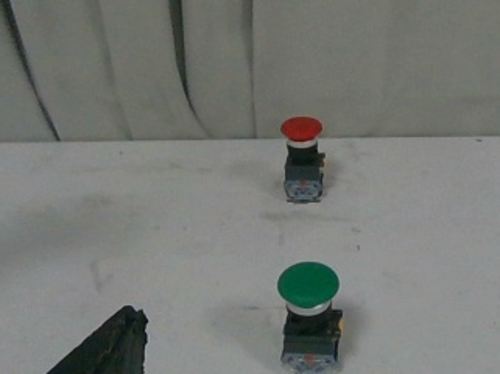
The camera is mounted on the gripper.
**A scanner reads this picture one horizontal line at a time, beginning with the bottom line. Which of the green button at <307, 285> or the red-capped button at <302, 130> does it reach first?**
the green button

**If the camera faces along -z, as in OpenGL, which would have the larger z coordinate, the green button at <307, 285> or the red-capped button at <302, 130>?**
the green button

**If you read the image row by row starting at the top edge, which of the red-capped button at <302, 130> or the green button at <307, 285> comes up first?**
the red-capped button

